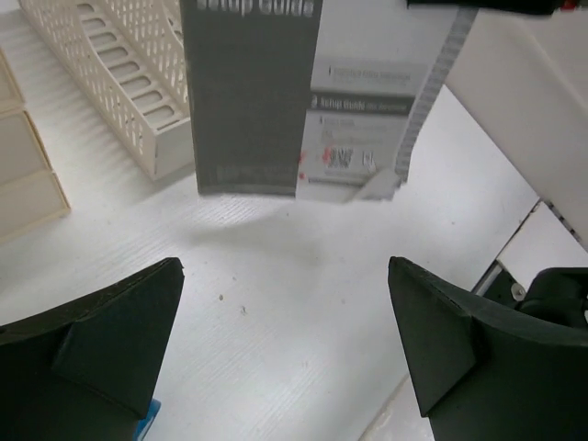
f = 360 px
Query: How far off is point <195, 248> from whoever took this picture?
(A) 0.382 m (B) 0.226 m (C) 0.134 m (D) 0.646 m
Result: A
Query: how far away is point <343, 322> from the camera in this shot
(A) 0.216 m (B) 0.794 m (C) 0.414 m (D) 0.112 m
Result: C
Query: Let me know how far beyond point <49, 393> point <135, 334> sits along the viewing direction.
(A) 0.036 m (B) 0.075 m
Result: A
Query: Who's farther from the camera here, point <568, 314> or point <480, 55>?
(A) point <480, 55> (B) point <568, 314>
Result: A
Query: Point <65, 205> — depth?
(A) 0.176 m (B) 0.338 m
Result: B
